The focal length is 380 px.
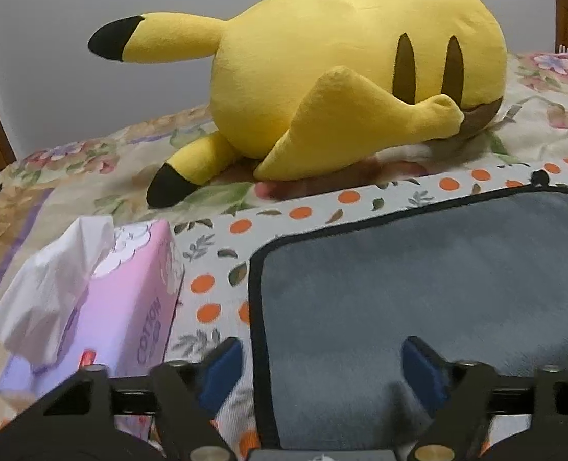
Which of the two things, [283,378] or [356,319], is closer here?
[283,378]

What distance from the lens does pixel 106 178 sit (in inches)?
22.69

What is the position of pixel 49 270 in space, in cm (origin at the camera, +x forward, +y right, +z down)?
(17.3, -12.5, 1.9)

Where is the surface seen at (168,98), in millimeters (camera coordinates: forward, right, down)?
(1444, -480, -540)

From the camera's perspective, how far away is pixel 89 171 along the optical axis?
1.991 feet

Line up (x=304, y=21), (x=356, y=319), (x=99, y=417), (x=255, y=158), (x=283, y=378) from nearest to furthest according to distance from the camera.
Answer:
(x=99, y=417) → (x=283, y=378) → (x=356, y=319) → (x=304, y=21) → (x=255, y=158)

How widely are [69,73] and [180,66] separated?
1.610 ft

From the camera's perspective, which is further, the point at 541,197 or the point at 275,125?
the point at 275,125

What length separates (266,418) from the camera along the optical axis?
0.168 meters

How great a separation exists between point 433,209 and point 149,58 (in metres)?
0.353

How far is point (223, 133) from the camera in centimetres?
45.3

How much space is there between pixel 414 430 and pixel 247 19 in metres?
0.431

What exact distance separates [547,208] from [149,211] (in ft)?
1.456

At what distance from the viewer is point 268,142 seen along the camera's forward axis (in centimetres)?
42.1

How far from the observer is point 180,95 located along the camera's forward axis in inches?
56.87

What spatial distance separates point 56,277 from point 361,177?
327 mm

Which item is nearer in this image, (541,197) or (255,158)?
(541,197)

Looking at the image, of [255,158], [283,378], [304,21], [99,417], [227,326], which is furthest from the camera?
[255,158]

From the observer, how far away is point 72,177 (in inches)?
23.15

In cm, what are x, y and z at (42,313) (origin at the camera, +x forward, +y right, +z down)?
(16.2, -12.4, 3.9)

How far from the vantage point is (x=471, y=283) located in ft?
0.750

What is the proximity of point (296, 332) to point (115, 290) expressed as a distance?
117 millimetres

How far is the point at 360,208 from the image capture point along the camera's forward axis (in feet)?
1.139
